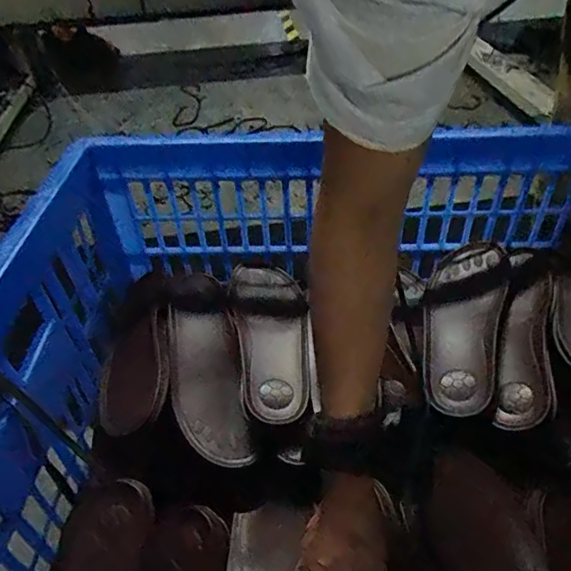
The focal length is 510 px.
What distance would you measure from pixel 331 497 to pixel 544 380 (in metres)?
0.27

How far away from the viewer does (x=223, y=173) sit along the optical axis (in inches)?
25.50

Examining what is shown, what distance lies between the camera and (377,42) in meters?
0.26

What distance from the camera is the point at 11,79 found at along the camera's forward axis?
1.59m

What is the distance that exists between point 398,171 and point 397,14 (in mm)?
116

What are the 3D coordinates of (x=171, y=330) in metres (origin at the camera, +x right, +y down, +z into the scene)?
(-0.142, 0.056, 0.634)

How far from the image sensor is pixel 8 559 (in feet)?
1.47

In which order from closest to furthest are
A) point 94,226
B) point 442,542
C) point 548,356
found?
point 442,542 < point 548,356 < point 94,226

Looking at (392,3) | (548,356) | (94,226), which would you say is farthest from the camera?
(94,226)

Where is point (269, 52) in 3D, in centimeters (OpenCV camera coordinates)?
(-6.0, -90.1, 195.7)

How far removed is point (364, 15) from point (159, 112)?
1.57 meters

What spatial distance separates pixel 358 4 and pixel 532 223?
50.8 centimetres

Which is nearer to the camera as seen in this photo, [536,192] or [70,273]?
[70,273]

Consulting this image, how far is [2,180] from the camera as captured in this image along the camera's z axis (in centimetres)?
139.1

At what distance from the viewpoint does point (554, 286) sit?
601 mm

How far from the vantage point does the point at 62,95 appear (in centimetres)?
182.2

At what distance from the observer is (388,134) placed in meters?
0.30

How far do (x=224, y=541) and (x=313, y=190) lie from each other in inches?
16.67

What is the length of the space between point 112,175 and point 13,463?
1.139 ft

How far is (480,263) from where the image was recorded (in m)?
0.66

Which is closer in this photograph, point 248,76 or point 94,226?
point 94,226

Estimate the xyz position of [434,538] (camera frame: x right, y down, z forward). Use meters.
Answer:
(0.135, 0.229, 0.459)

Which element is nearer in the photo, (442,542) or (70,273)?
(442,542)
